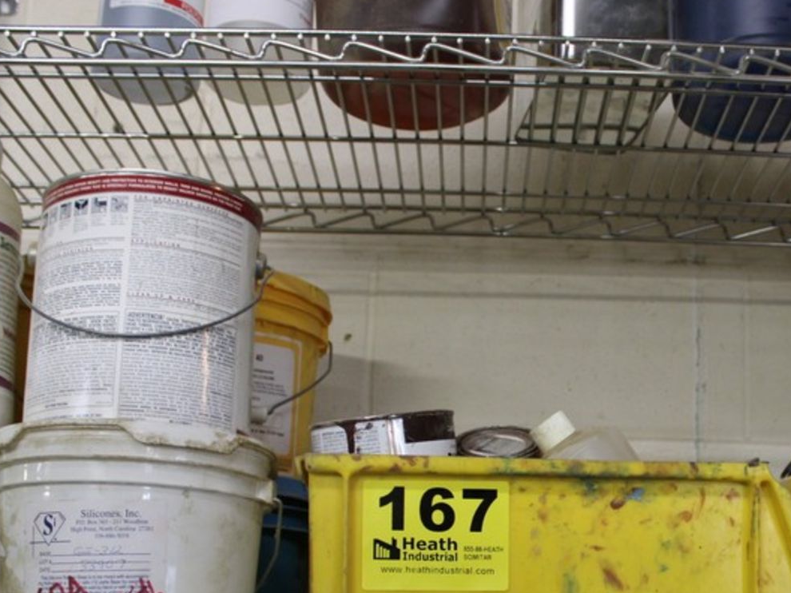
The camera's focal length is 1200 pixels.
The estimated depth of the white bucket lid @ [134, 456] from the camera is 85 centimeters.
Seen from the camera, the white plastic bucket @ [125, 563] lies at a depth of 85 centimeters.
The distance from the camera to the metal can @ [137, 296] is 86 centimeters.
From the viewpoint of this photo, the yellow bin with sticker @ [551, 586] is 90 centimeters away.
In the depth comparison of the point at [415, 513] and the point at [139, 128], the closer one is the point at [415, 513].
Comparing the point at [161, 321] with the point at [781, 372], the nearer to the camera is the point at [161, 321].
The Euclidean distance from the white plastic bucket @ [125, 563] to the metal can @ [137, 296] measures 19 centimeters.
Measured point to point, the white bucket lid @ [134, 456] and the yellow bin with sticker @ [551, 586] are 31 centimeters apart.
